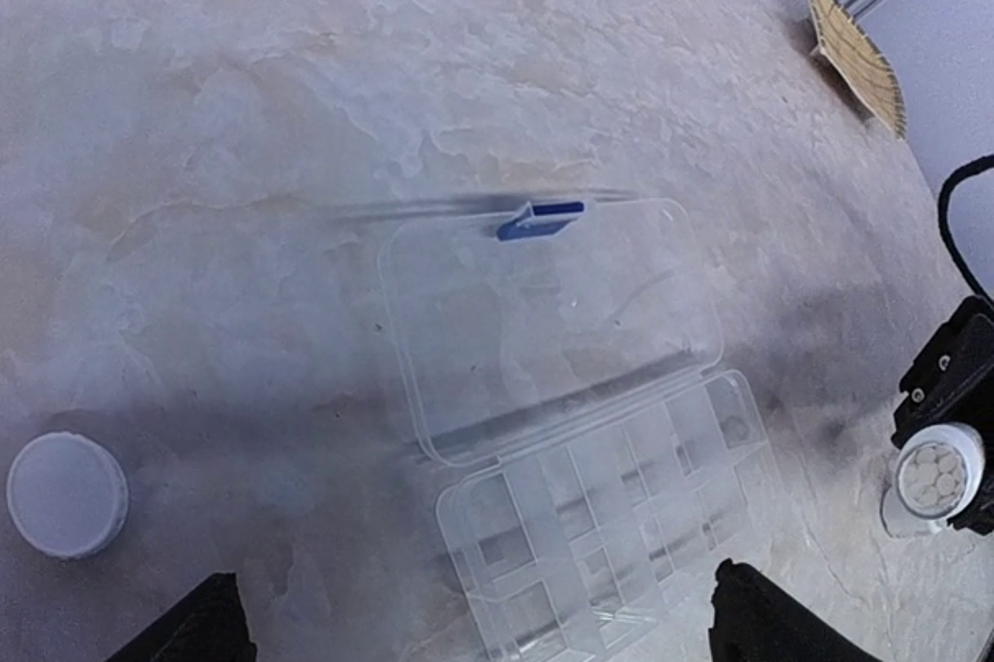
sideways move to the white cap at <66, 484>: 9.3 centimeters to the left.
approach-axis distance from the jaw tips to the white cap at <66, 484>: 1.6 centimeters.
